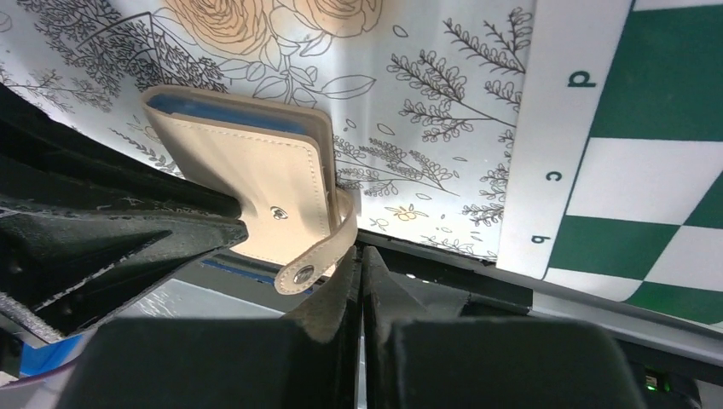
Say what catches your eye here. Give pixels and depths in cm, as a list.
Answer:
- strap (303, 273): 15.1 cm

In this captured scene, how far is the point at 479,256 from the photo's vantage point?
17.8cm

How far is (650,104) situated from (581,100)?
0.017m

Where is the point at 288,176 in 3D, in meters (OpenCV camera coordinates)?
(-0.031, -0.013, 0.149)

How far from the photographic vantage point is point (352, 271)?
0.373ft

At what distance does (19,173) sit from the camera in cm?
10.7

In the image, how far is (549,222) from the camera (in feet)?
0.475

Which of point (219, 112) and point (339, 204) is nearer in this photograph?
point (219, 112)

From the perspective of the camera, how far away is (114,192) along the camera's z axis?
0.429 feet

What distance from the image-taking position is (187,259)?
0.542ft

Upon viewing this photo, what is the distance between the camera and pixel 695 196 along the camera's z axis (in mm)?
116

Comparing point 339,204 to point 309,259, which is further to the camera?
point 339,204

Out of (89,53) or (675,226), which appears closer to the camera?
(675,226)

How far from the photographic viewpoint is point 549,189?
0.132 m

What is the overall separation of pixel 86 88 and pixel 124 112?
1.8cm

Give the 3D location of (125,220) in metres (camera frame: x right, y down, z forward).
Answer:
(-0.085, 0.004, 0.130)

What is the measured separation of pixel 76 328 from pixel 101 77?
0.104 m

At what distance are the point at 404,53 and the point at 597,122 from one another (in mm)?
60
